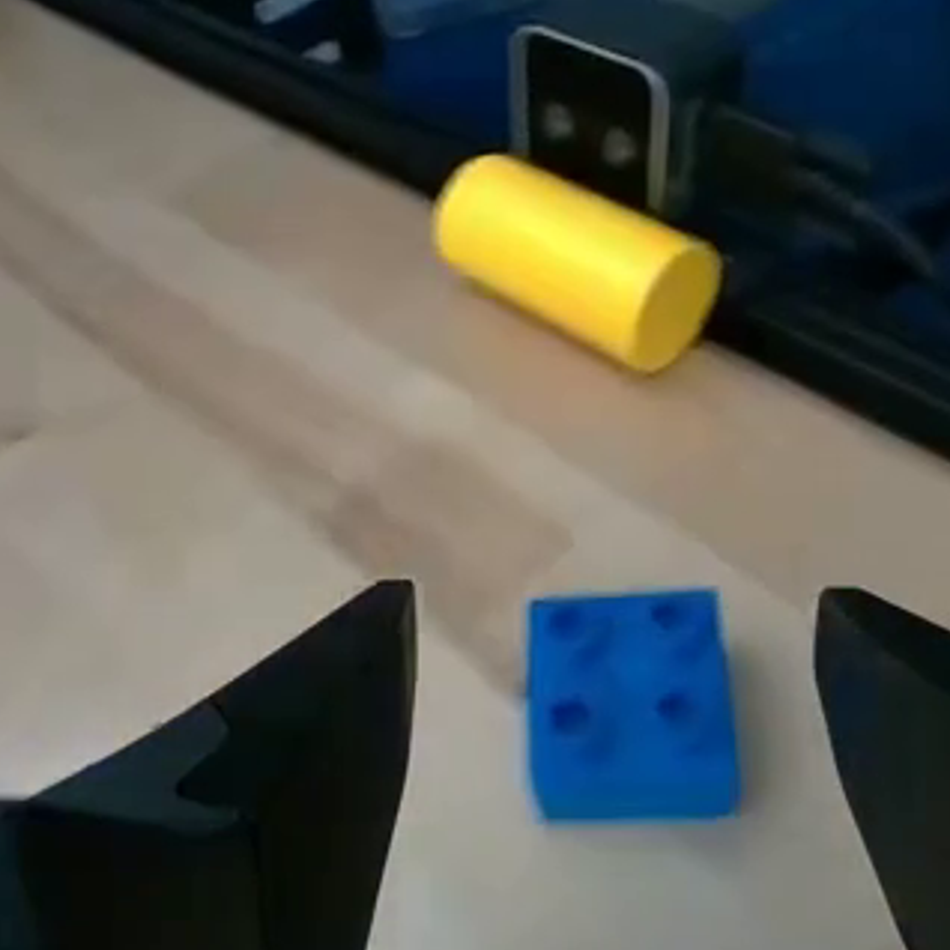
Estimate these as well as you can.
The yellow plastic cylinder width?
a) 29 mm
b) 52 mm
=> a
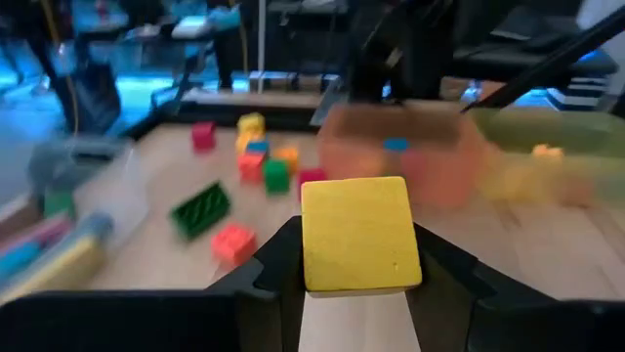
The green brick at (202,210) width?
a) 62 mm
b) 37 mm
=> b
